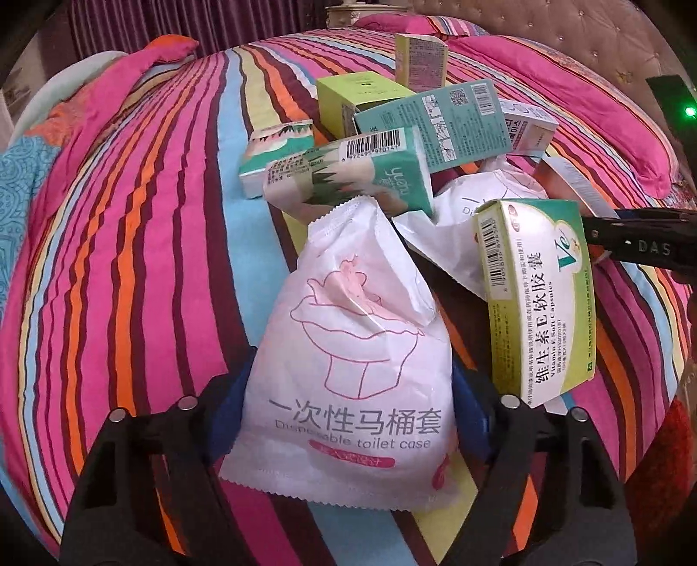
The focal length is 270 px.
Report the point-to-point distance between the surface at (169, 210) and the surface at (517, 372).
1) 23.8cm
2) 11.8cm
Answer:
1)
Report the point-to-point distance between the surface at (283, 79) and the surface at (192, 317).
1) 73.5cm
2) 36.8cm
Answer:
2)
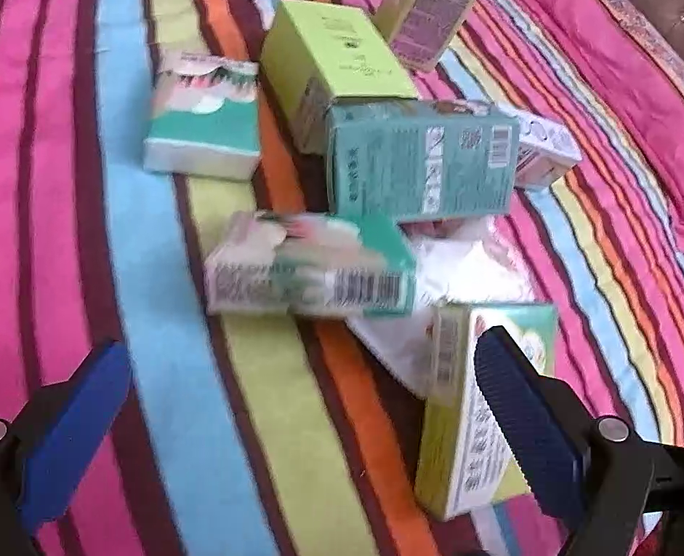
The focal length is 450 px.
Report the point-to-point distance between the surface at (226, 335) and the surface at (348, 275).
1) 9.1cm
2) 5.7cm
Answer:
2)
Report the point-to-point distance between the surface at (522, 537) and the surface at (375, 181).
1) 9.6cm
2) 18.7cm
3) 36.2cm
Answer:
2)
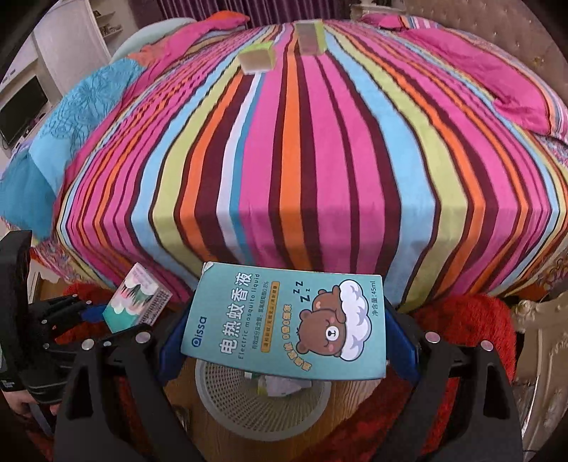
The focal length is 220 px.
Report the point-to-point distance between the surface at (137, 291) and the surface at (172, 129).
1) 22.9cm
2) 14.2cm
3) 36.9cm
Answer:
1)
Report the point-to-point distance between the surface at (304, 133) and the surface at (263, 55).
1) 23.3cm
2) 79.2cm
3) 43.0cm
Answer:
1)
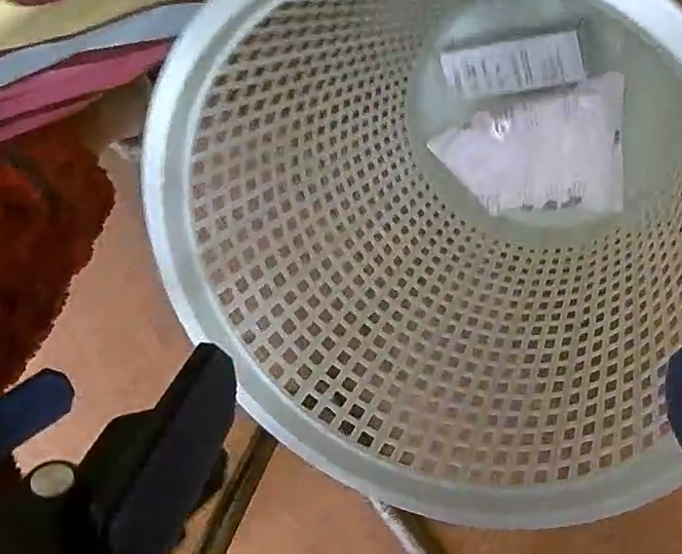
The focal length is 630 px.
Report the point-to-point distance between the surface at (169, 368) and the surface at (346, 261).
1) 27.0cm
2) 45.9cm
3) 131.8cm
4) 77.7cm
Answer:
2)
Report the point-to-point distance between the surface at (130, 172) and the surface at (3, 245).
1) 28.1cm
2) 10.5cm
3) 45.9cm
4) 17.2cm
Answer:
1)
